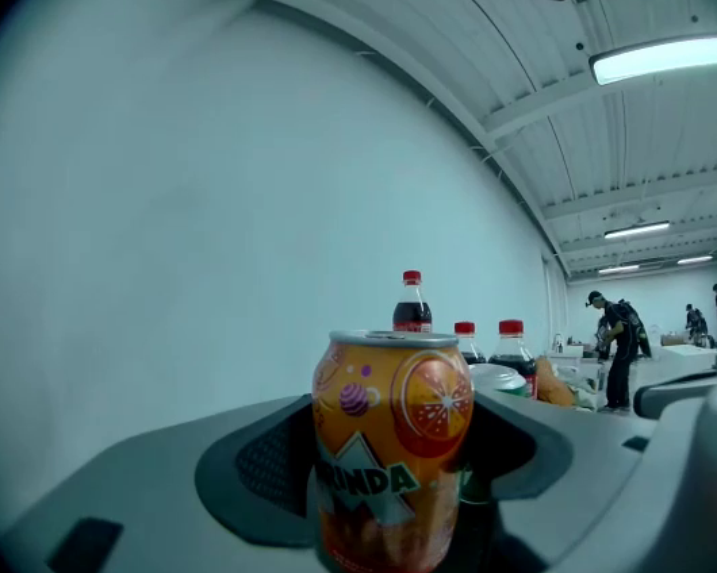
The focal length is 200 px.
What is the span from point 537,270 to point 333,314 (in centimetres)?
281.1

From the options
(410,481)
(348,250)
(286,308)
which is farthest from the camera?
(348,250)

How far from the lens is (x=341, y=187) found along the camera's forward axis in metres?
0.693

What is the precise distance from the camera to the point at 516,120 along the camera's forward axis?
1.008 metres

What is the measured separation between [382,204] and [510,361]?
73.4 cm

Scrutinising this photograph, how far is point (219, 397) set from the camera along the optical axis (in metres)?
0.425

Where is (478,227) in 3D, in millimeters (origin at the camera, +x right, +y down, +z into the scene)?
(800, -409, 1222)

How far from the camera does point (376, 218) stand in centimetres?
75.9

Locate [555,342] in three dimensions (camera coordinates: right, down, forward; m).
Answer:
(2.783, 0.797, 2.087)

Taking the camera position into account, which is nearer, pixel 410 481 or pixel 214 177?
pixel 410 481

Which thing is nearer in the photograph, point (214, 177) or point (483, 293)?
point (214, 177)

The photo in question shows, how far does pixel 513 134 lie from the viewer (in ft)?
4.110

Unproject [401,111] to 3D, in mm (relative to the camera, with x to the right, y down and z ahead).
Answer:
(213, -1007, 956)

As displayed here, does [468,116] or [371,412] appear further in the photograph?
[468,116]

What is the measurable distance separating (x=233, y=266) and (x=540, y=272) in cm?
326.3

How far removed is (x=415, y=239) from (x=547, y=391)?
5.738ft

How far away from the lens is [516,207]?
1.882m

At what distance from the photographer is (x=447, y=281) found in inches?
37.17

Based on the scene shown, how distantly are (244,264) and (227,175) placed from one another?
261 millimetres

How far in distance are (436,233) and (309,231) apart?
633 mm

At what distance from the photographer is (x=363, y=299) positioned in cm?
68.2

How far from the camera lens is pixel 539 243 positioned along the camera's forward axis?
7.793 feet

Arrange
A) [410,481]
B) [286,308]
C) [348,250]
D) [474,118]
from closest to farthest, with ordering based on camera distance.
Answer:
[410,481]
[286,308]
[348,250]
[474,118]
